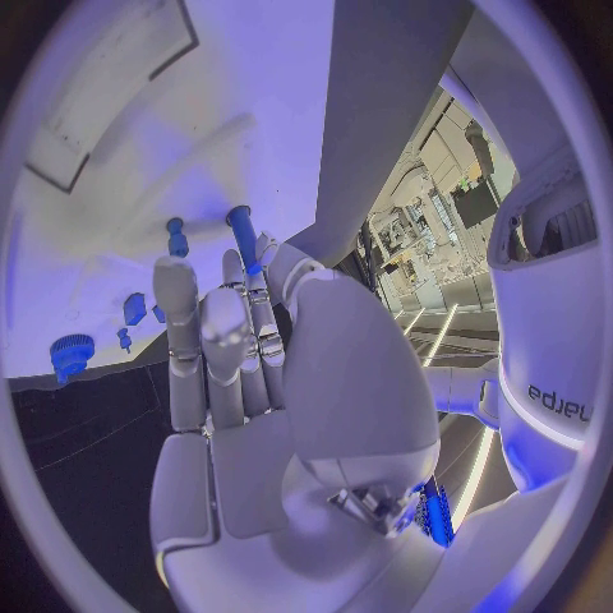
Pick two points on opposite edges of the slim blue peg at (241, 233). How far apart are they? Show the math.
Actual span ≈ 4.8 cm
Opposite edges: (236, 207), (251, 275)
Span in pixels = √((251 − 236)² + (275 − 207)²) = 70 px
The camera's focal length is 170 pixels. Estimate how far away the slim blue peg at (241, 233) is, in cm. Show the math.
Depth = focal length × actual span / span in pixels = 170 × 4.8 / 70 = 11.7 cm
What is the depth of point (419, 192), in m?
2.075
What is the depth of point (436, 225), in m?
2.193
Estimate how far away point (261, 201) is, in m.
0.141
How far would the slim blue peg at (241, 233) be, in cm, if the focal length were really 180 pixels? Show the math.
Depth = focal length × actual span / span in pixels = 180 × 4.8 / 70 = 12.3 cm
